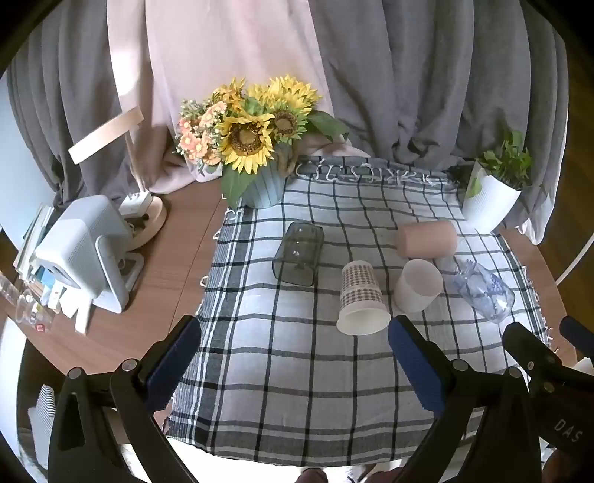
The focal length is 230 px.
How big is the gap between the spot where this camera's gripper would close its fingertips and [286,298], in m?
0.223

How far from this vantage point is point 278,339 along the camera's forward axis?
307mm

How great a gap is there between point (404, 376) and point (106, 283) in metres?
0.491

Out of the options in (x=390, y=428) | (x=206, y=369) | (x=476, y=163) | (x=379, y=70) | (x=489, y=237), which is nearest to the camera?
(x=390, y=428)

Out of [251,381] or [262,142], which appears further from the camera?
[262,142]

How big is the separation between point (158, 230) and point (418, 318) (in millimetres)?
559

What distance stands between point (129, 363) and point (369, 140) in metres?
0.646

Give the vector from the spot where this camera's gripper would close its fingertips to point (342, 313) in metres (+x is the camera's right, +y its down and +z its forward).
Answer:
(0.061, 0.042, 0.143)

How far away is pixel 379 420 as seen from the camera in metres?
0.221

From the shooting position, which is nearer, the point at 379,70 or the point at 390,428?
the point at 390,428

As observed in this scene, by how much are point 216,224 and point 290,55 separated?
403 mm

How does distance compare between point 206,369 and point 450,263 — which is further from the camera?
point 450,263

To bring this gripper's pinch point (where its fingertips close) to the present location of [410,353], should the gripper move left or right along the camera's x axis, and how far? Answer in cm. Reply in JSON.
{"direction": "right", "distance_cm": 4.9}

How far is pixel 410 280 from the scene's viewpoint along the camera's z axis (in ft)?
0.945

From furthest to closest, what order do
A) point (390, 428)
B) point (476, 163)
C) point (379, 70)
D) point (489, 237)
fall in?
point (489, 237), point (476, 163), point (379, 70), point (390, 428)

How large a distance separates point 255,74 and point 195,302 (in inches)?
18.76

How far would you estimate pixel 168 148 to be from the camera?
0.558 m

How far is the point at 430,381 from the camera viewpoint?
0.202ft

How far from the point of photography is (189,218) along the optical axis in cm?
49.6

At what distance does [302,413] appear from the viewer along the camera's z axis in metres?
0.237

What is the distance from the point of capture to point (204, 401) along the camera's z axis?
0.800 feet

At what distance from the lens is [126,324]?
320 mm

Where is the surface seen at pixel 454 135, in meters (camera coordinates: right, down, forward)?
(0.398, -0.287, 0.406)

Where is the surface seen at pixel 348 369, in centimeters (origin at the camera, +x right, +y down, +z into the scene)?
(7.4, 15.8, 27.4)

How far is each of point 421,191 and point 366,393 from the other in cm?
50.6

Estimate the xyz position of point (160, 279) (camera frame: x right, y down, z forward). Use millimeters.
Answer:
(-256, 52, 385)

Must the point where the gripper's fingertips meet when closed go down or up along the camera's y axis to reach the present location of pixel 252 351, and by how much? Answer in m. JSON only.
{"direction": "down", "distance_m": 0.105}
